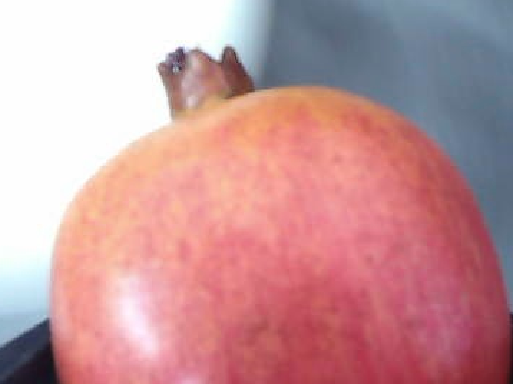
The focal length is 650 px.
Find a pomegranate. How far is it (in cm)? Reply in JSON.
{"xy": [281, 305], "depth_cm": 8.0}
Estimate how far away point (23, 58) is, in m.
0.22
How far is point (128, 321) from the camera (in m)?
0.08
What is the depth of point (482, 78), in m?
0.20
